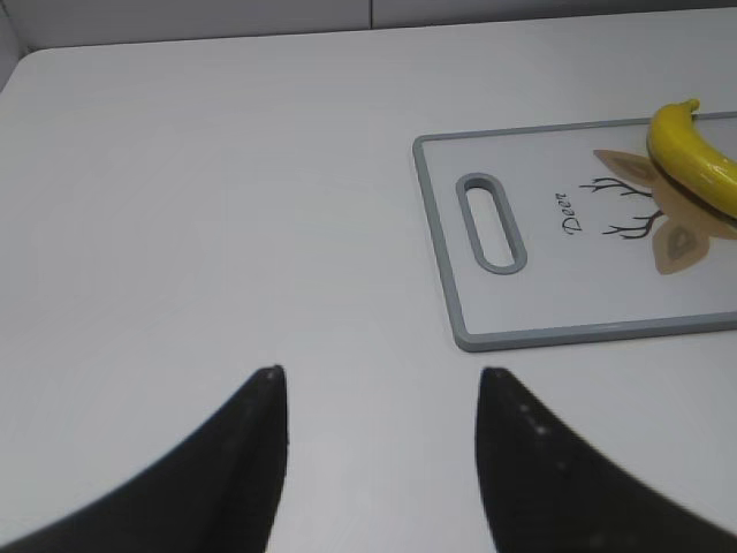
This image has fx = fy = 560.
Question: the grey handle, width
[mm]
Answer: 41 mm

